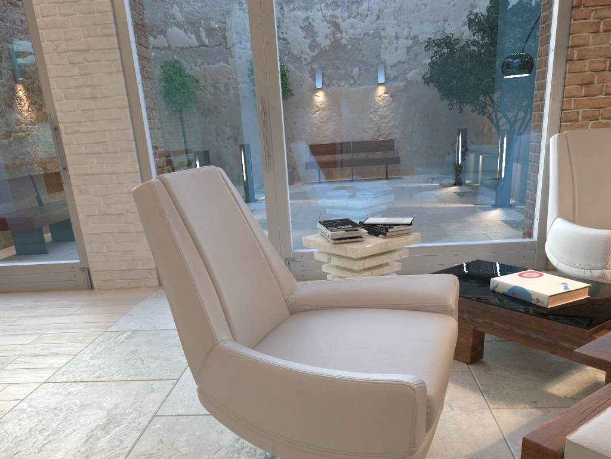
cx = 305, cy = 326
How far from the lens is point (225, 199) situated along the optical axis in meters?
1.88

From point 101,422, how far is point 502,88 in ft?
10.8

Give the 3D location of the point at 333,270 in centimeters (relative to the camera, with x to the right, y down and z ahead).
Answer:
(17, -33, 308)

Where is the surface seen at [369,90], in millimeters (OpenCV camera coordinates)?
(443, -1642, 3625)

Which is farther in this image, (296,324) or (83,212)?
(83,212)

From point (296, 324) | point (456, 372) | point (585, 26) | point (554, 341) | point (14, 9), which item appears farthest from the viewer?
point (14, 9)

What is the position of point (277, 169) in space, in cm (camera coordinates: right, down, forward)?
(-21, -115, 380)

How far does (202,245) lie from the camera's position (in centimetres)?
166

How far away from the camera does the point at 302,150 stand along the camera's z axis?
3802mm

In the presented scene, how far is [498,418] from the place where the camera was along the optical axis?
203cm

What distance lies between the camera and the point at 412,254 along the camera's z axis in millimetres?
3947

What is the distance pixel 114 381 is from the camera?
102 inches

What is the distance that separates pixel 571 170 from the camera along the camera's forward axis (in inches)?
126

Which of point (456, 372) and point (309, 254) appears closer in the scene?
point (456, 372)

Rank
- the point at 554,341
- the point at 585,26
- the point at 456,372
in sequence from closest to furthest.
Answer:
the point at 554,341 → the point at 456,372 → the point at 585,26

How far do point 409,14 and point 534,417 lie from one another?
2.81 m

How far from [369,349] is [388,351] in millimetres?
63

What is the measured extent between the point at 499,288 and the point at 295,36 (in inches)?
92.5

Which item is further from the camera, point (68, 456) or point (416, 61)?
point (416, 61)

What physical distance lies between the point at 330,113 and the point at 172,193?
2.42 m

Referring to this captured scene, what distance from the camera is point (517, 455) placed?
1801 millimetres

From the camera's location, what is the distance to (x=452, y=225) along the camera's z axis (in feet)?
12.8

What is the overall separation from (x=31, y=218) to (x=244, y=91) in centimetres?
198
